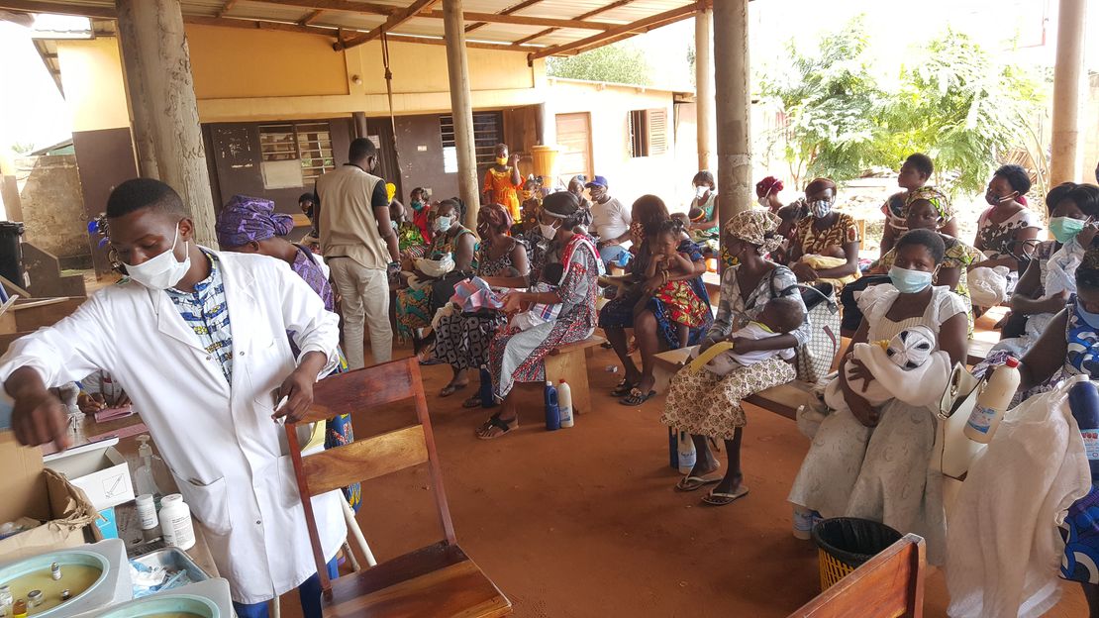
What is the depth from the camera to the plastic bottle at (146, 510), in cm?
205.9
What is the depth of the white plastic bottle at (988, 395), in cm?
248.2
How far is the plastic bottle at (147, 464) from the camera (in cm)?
236.3
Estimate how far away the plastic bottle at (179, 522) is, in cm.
200.0
